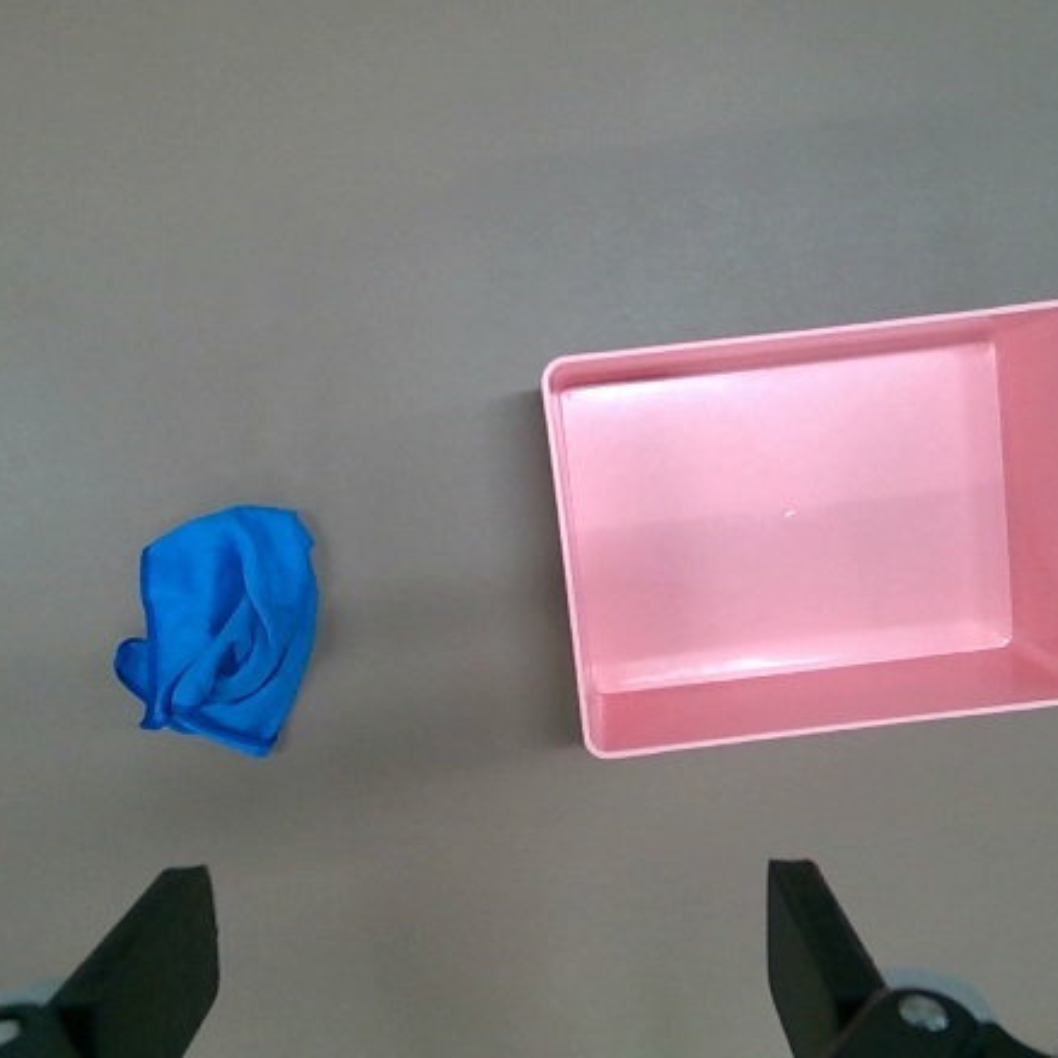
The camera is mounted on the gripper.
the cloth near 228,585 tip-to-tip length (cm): 15.8
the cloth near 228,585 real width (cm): 11.2
